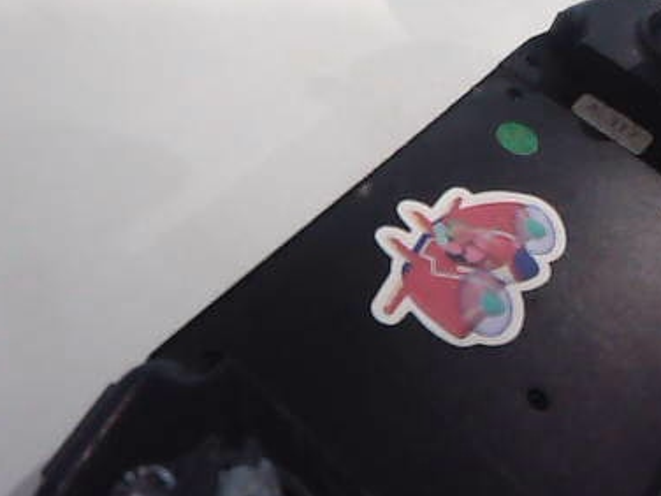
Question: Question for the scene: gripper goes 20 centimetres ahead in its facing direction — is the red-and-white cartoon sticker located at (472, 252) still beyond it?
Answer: No

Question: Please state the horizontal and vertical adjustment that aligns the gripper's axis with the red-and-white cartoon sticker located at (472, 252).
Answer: The alignment correction needed for the red-and-white cartoon sticker located at (472, 252) in the gripper's frame is 4.4 centimetres to the right and 2.1 centimetres down.

